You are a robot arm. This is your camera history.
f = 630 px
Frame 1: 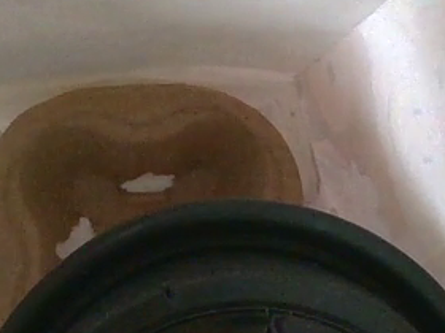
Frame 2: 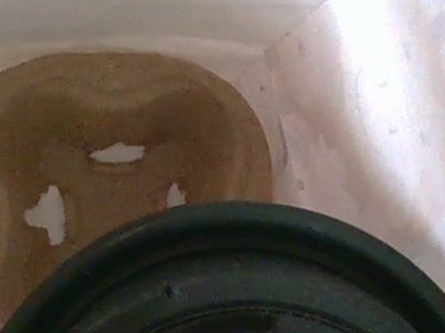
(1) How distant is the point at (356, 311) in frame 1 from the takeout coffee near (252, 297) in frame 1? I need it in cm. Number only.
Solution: 1.4
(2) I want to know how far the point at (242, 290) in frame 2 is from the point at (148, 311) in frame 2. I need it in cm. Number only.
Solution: 1.3
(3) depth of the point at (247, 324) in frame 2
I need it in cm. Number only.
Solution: 8.1
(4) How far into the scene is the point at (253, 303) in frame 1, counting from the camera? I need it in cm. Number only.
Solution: 8.0
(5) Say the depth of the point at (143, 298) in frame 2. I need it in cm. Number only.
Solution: 8.1
